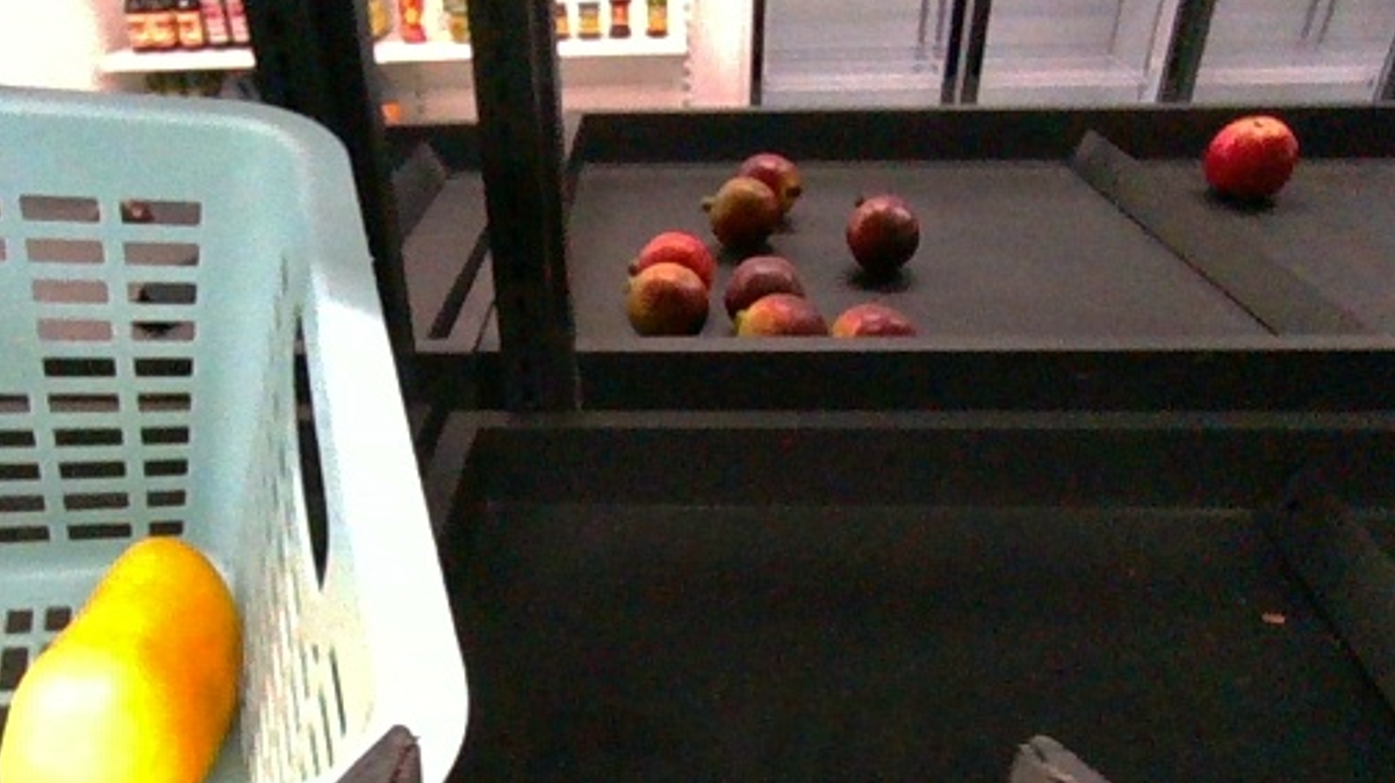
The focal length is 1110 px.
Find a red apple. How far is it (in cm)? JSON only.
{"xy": [1249, 159], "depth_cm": 125.3}
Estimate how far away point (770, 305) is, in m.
0.980
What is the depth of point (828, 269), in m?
1.158
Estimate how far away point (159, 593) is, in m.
0.380
